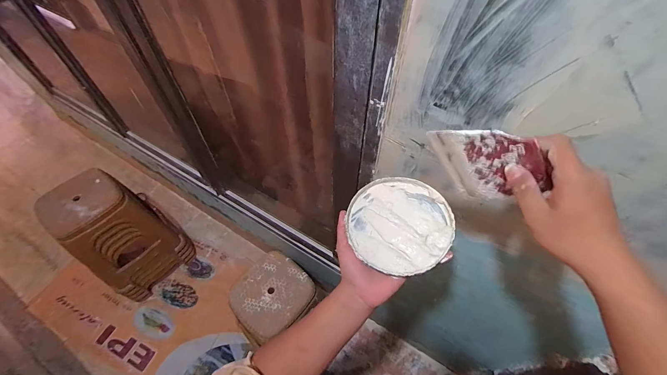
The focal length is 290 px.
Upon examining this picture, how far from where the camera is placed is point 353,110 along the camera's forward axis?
1.770ft

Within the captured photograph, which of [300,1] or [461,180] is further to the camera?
[300,1]

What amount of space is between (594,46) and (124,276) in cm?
161.3

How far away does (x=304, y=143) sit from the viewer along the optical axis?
3.606 ft

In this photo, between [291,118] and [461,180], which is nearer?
[461,180]

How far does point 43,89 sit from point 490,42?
2849 millimetres

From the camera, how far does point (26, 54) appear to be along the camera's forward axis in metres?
1.77

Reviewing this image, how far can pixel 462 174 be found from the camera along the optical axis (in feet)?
1.21

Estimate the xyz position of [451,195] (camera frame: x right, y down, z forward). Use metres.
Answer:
(0.218, 0.015, 0.535)

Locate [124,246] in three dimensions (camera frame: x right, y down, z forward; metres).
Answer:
(-0.859, 0.242, 1.185)

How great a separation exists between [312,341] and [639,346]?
0.34 metres

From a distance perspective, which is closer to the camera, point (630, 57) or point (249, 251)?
point (630, 57)

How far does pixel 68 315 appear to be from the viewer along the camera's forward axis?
134.4cm

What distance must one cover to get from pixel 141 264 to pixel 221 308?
0.43m

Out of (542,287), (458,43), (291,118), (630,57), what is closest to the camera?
(630,57)

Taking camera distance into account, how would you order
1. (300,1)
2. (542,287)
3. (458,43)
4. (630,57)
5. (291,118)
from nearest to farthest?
(630,57) → (458,43) → (542,287) → (300,1) → (291,118)

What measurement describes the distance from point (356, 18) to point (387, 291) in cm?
38.3

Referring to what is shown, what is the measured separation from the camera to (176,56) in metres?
1.02

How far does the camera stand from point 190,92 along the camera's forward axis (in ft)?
3.57

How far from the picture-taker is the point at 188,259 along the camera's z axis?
1.55 meters

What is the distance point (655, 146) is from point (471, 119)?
0.620ft

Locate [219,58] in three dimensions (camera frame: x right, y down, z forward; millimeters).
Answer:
(-423, -475, 1068)

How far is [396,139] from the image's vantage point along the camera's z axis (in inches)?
20.51
